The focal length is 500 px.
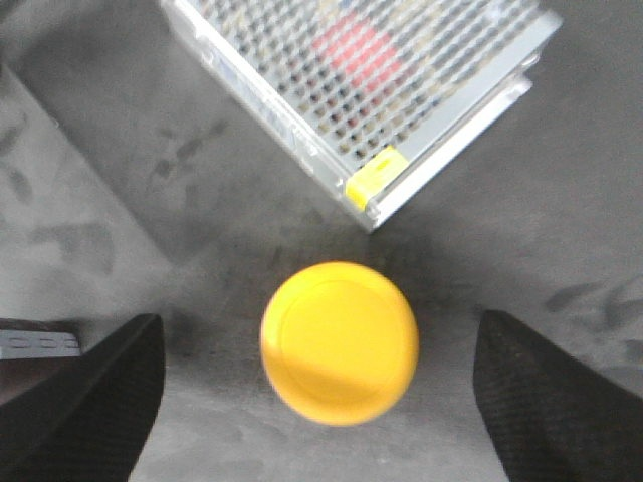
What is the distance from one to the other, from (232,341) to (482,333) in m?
0.109

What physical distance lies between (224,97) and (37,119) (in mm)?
82

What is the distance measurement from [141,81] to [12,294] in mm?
104

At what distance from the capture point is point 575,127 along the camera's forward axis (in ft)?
0.715

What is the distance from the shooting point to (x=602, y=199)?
0.210 meters

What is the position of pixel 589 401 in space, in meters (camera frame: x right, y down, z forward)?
(0.043, 0.028, 0.080)

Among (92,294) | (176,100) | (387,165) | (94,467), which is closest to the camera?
(94,467)

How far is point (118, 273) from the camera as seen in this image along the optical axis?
0.662 ft

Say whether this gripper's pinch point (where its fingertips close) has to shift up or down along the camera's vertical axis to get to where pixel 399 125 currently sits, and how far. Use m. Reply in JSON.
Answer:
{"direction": "up", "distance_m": 0.066}

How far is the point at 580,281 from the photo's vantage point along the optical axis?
20.1 cm

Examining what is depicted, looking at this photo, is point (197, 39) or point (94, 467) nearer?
point (94, 467)

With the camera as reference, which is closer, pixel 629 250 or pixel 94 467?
pixel 94 467

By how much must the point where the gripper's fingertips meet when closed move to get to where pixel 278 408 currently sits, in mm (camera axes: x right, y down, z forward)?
(-16, 40, 69)

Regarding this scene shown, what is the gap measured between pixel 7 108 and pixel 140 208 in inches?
3.05

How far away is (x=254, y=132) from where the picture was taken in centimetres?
21.7

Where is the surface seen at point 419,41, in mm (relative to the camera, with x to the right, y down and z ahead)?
(36, -68, 185)

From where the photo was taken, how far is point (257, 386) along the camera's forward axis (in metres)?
0.191

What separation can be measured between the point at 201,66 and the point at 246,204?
0.069 meters

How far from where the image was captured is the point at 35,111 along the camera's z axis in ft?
0.721

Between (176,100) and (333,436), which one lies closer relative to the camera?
(333,436)

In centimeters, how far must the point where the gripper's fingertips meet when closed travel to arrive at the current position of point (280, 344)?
1.0

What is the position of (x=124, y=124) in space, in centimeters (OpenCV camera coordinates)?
(-8.6, -4.4, 21.8)

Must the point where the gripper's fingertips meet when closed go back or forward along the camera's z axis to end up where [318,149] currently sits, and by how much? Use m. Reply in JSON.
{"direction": "forward", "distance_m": 0.055}

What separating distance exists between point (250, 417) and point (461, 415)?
8.0 cm

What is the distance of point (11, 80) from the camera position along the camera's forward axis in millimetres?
224

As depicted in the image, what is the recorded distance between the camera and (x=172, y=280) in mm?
201

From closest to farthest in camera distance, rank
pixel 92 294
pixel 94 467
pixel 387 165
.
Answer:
pixel 94 467, pixel 387 165, pixel 92 294
